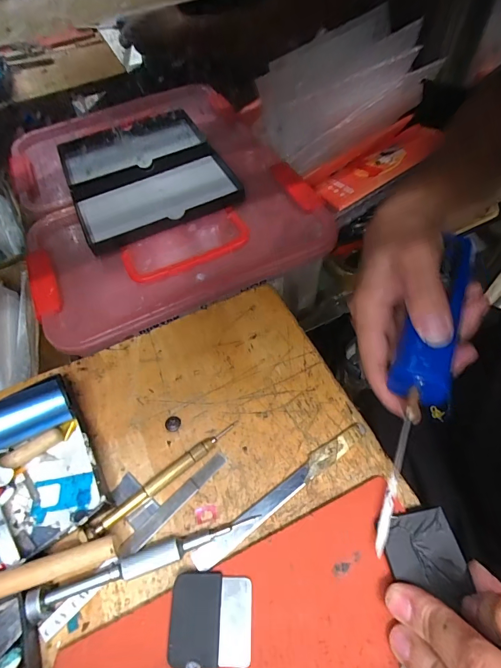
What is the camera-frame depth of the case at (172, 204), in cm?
43.7
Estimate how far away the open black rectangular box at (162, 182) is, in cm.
43.8
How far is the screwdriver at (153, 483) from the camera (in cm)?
22.8
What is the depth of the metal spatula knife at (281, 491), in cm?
22.3
